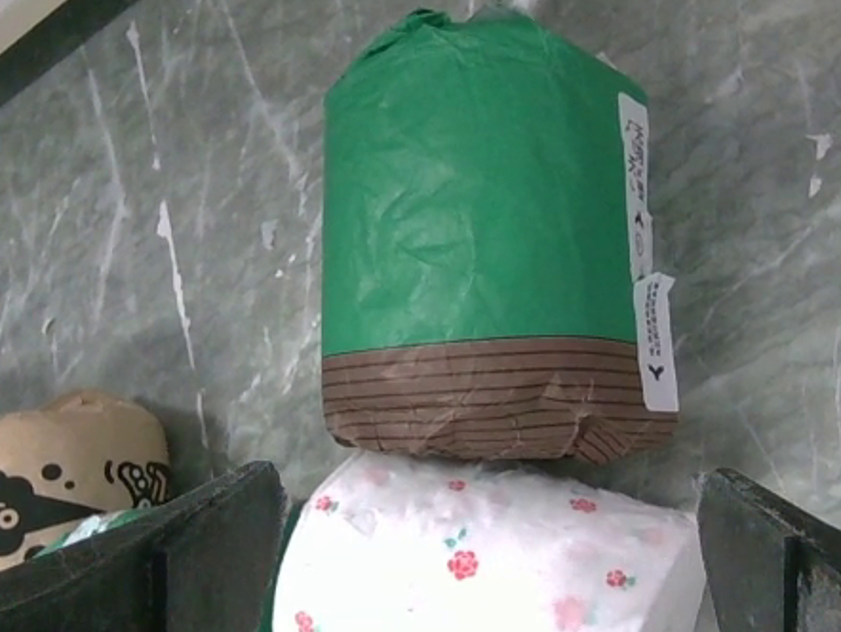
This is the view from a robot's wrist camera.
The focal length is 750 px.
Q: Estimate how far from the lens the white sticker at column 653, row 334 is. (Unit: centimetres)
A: 24.4cm
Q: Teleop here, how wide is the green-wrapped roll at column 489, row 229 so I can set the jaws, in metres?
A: 0.109m
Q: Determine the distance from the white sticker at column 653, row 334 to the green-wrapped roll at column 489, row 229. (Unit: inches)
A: 2.6in
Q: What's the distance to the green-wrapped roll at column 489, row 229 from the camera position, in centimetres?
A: 21.9cm
